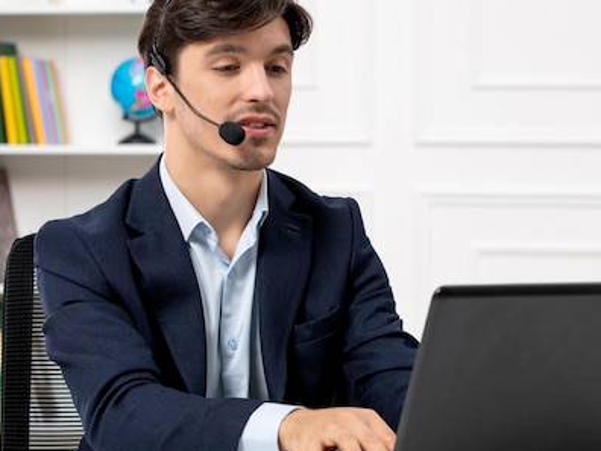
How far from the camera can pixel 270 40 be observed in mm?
1844

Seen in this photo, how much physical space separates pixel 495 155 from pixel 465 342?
2523mm

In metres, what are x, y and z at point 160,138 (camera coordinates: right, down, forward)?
(-0.38, -0.23, 3.80)

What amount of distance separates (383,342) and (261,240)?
0.21 meters

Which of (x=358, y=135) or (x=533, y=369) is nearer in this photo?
(x=533, y=369)

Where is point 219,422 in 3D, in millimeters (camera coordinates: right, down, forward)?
(-86, 209, 1493)

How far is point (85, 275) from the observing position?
174 cm

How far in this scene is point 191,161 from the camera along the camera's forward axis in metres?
1.88

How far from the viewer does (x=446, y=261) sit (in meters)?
3.67

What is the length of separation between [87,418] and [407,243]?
2.12 meters

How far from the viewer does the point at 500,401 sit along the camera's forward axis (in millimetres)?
1210

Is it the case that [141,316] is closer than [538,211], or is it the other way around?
[141,316]

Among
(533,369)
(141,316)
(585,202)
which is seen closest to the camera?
(533,369)

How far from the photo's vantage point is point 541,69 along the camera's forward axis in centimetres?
363

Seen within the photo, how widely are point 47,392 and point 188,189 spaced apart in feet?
1.08

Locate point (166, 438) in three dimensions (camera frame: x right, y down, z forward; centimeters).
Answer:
(-14, 23, 150)

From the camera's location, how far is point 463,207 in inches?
144

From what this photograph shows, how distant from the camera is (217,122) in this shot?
6.02ft

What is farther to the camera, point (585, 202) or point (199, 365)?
point (585, 202)

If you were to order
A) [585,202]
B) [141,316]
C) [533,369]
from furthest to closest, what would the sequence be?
[585,202] > [141,316] > [533,369]

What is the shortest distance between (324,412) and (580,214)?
2.29 metres

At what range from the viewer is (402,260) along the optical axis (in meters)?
3.67

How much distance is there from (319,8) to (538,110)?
629mm
